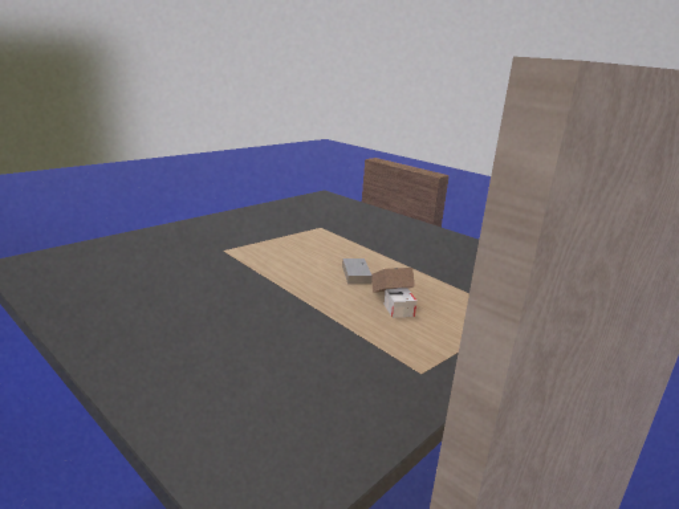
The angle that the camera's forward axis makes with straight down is 67 degrees.
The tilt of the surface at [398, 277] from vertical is 32 degrees.
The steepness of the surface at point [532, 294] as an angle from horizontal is 89 degrees.
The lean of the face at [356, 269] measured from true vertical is 89 degrees.
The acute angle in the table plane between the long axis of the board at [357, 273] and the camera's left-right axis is 83 degrees.
